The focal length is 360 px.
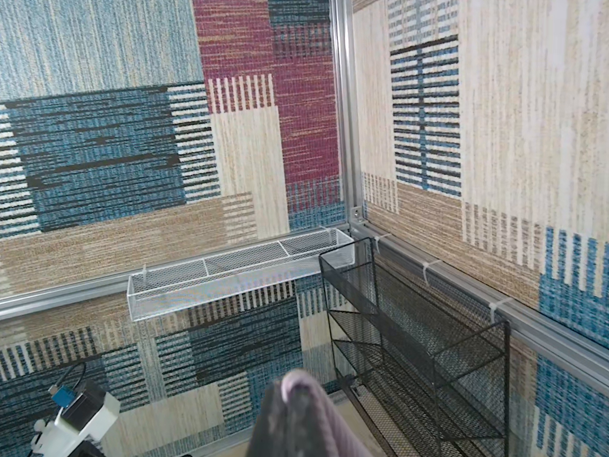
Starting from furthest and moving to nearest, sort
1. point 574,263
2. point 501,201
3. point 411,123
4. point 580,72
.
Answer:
point 411,123, point 501,201, point 574,263, point 580,72

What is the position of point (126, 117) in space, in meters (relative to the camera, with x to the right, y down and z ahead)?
(-0.322, -0.188, 0.624)

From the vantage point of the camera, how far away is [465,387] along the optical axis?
2.125 feet

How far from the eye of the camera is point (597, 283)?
0.407m

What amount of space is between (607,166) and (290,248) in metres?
0.534

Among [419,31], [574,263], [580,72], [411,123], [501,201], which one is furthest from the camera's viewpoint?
[411,123]

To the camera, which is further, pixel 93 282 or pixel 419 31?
pixel 93 282

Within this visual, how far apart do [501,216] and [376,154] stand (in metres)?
0.291

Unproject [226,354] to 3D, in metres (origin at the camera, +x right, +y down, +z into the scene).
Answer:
(-0.180, 0.263, 0.836)

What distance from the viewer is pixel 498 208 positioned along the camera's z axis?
49.2 centimetres

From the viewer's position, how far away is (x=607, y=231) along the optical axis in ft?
1.248

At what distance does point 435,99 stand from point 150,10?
1.628ft

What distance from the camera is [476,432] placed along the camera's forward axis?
64.0cm

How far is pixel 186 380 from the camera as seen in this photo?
0.817m

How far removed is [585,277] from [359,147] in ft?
1.520

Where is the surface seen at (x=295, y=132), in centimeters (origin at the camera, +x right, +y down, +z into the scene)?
(-2.0, -19.1, 75.5)

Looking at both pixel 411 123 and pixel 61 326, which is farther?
pixel 61 326

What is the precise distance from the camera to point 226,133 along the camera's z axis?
700 mm

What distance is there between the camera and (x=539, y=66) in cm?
39.2

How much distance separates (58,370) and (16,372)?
6.8 centimetres

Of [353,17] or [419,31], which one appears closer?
[419,31]

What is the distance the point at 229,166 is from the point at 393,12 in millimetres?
393

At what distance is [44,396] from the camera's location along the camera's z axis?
2.331ft
